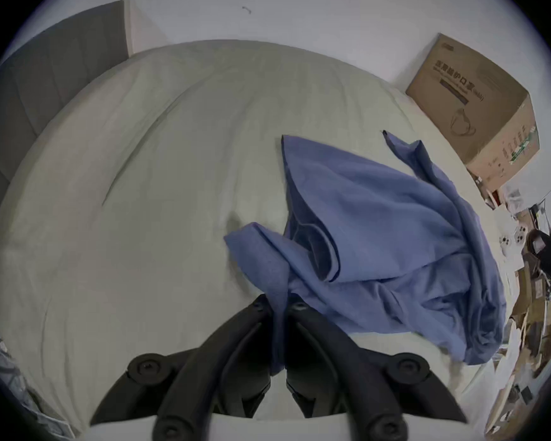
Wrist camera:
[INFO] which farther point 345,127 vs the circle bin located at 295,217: No circle bin visible.
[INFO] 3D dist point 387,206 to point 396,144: 170 millimeters.
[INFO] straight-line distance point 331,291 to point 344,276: 13 millimeters.
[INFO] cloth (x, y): 367,227
